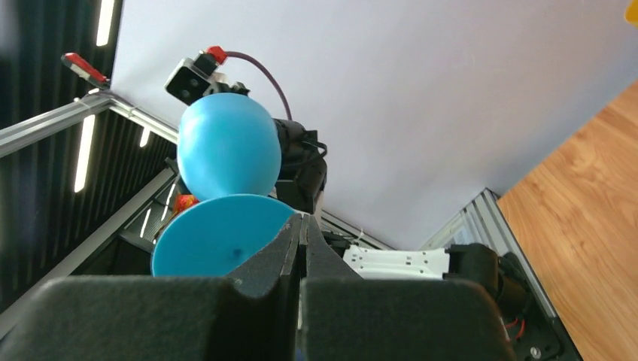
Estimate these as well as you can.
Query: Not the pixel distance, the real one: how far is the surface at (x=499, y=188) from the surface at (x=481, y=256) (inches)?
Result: Approx. 13.7 inches
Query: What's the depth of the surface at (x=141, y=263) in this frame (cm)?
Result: Approx. 431.5 centimetres
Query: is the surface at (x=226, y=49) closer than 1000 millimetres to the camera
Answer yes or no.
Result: Yes
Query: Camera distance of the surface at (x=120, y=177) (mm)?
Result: Approx. 3910 millimetres
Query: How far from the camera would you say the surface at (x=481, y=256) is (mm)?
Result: Approx. 497 millimetres
